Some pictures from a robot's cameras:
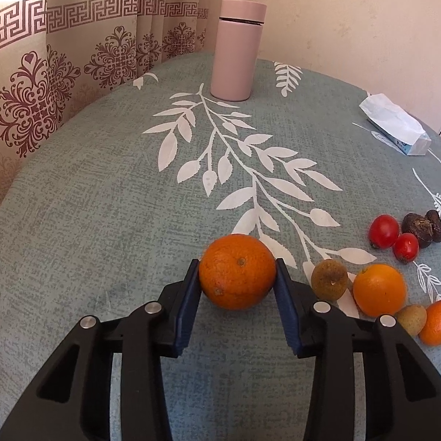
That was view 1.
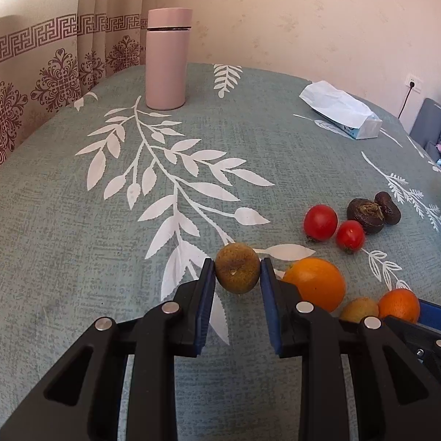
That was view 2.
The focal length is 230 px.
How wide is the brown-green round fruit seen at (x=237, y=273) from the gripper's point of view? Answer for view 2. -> About 0.02 meters
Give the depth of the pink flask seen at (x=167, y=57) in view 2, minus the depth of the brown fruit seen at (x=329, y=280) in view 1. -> 0.12 meters
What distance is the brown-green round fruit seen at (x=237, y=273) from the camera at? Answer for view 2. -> About 0.11 meters
